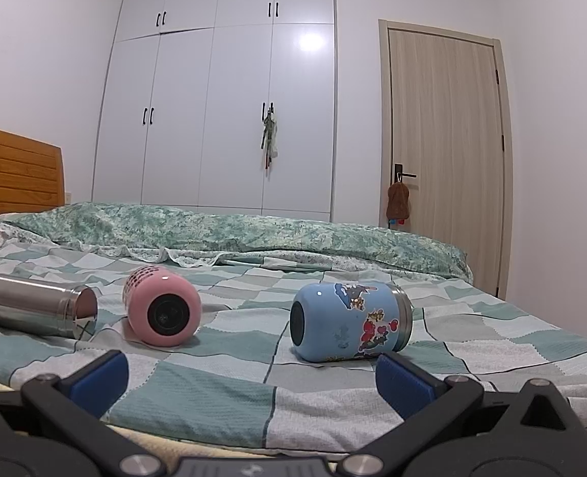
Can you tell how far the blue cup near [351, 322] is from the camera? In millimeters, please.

The camera is 352 mm from the blue cup near [351, 322].

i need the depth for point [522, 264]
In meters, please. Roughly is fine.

Estimated at 2.05 m.

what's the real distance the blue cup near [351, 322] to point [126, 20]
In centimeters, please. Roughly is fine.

Roughly 306 cm.

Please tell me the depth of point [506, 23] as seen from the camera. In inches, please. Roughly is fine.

Approximately 82 in.

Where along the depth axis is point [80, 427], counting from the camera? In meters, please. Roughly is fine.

Roughly 0.06 m from the viewpoint.

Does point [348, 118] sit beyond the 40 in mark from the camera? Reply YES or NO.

YES

